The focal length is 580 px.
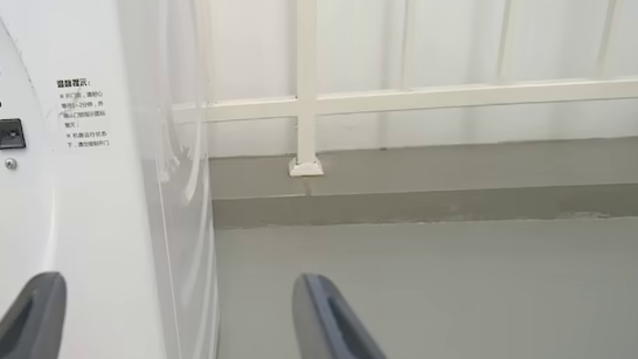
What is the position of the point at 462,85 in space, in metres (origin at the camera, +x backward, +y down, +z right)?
(-1.141, -0.167, 0.247)

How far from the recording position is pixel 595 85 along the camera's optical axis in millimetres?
1159

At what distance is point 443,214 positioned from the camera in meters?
1.131

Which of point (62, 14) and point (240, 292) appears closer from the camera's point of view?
point (62, 14)

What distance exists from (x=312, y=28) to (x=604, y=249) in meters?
0.599

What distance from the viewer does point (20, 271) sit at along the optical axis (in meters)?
0.382

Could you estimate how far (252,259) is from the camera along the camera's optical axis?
1008 mm

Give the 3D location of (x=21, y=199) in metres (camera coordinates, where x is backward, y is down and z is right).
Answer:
(-0.361, 0.013, -0.201)

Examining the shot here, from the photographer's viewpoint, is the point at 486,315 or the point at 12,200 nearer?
the point at 12,200

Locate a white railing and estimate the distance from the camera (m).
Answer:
(465, 91), 1.129 m

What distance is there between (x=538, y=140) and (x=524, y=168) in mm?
137

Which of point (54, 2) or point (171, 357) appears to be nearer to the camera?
point (54, 2)

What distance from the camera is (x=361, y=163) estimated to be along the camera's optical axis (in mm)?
1217

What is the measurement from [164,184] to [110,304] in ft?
0.312

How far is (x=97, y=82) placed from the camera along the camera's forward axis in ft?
1.046

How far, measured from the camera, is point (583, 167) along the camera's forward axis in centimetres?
119.9

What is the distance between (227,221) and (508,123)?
0.596m

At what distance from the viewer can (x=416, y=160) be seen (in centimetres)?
122.9
